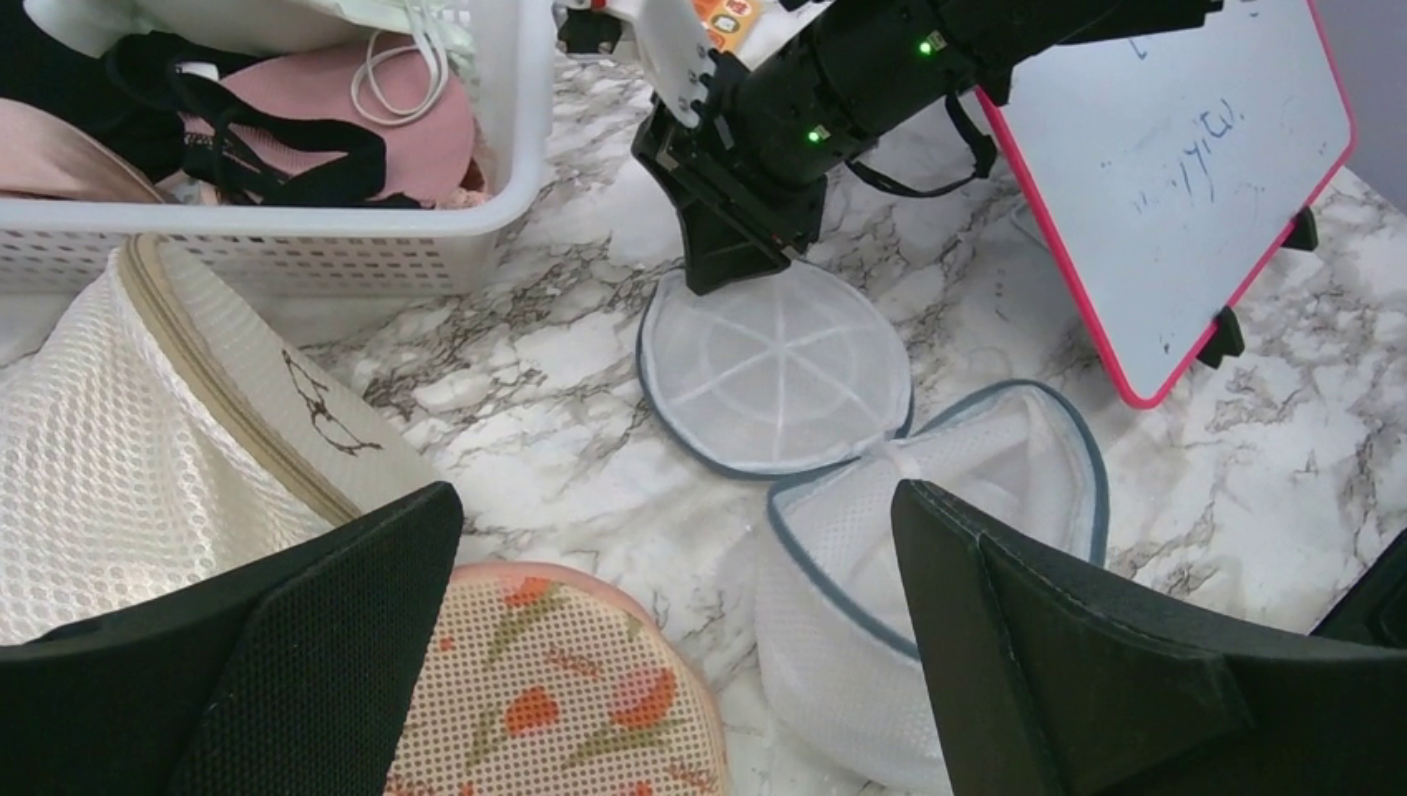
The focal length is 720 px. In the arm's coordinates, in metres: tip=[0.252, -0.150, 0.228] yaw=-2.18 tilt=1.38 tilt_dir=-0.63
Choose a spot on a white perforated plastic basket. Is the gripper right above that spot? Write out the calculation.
White perforated plastic basket: at (296, 252)
Where the gripper would land: (631, 646)
Offset right in the image ≈ -0.167 m
Offset up in the image ≈ 0.171 m
Image right, in the arm's axes = (cos(yaw), sin(yaw)) = (cos(-2.18), sin(-2.18)) = (-0.572, -0.820)
Image up, in the arm's axes = (-sin(yaw), cos(yaw)) = (0.820, -0.572)
Move = offset right · image right + offset up · image up = -0.167 · (-0.572, -0.820) + 0.171 · (0.820, -0.572) = (0.236, 0.039) m
Target = tip + move = (0.252, -0.150) + (0.236, 0.039) = (0.488, -0.111) m
Length of the move = √(0.236² + 0.039²) = 0.239 m
Lined up (within 0.02 m)? 0.239 ≥ 0.02, so no
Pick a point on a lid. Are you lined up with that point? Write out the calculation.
Lid: at (769, 357)
Where the gripper would land: (631, 646)
Offset right in the image ≈ 0.073 m
Offset up in the image ≈ 0.172 m
Image right, in the arm's axes = (cos(yaw), sin(yaw)) = (cos(-2.18), sin(-2.18)) = (-0.572, -0.820)
Image up, in the arm's axes = (-sin(yaw), cos(yaw)) = (0.820, -0.572)
Move = offset right · image right + offset up · image up = 0.073 · (-0.572, -0.820) + 0.172 · (0.820, -0.572) = (0.099, -0.158) m
Target = tip + move = (0.252, -0.150) + (0.099, -0.158) = (0.351, -0.308) m
Length of the move = √(0.099² + (-0.158)²) = 0.186 m
Lined up (within 0.02 m)? 0.186 ≥ 0.02, so no
